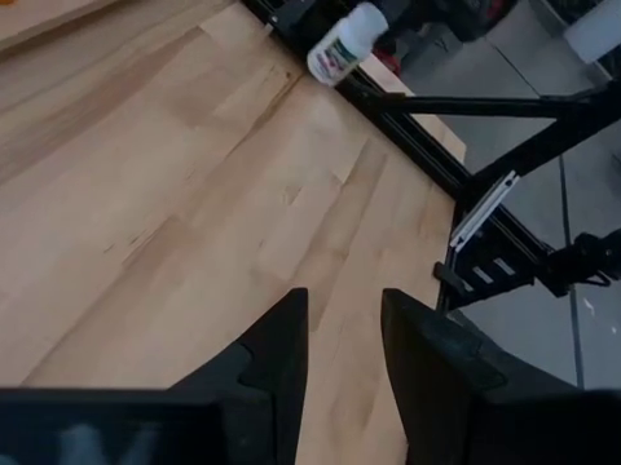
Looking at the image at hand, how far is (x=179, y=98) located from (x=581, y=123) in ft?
1.744

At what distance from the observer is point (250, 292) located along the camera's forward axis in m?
0.412

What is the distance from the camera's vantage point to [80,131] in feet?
1.266

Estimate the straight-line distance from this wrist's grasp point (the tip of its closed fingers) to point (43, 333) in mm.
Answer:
283

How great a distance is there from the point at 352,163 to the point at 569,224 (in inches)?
128.97

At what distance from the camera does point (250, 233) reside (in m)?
0.444

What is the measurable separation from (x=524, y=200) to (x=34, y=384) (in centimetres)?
317.0

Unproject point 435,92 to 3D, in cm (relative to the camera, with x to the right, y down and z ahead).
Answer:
(88.2, -99.3, 296.7)

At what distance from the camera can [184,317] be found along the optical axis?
0.364 metres

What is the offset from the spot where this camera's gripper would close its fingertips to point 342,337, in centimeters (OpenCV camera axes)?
(2.4, 9.4, 34.3)

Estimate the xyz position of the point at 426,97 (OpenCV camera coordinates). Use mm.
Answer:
(174, -204, 632)

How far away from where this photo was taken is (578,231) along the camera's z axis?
10.715ft

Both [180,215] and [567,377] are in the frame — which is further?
[567,377]

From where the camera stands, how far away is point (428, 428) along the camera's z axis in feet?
0.249

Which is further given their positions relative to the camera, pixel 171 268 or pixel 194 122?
pixel 194 122

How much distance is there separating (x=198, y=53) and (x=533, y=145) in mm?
491

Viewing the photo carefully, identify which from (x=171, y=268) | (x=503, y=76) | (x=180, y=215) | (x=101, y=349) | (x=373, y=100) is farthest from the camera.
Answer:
(x=503, y=76)

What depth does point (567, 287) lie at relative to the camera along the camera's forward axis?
757mm

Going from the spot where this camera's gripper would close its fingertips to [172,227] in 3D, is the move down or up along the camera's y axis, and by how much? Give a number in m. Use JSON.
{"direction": "up", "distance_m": 0.024}

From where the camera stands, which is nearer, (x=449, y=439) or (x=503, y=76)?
(x=449, y=439)

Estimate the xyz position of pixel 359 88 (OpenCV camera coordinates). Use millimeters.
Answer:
(76, -226, 658)

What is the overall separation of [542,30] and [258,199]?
19.698 feet

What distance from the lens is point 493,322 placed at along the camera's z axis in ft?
6.918

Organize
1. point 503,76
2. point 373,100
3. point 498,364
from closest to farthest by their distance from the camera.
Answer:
point 498,364 < point 373,100 < point 503,76

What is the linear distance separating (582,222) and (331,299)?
367.9cm

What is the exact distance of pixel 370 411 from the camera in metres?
0.431

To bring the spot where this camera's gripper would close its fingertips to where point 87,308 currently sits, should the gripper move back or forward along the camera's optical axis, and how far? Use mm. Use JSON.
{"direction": "forward", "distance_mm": 214}
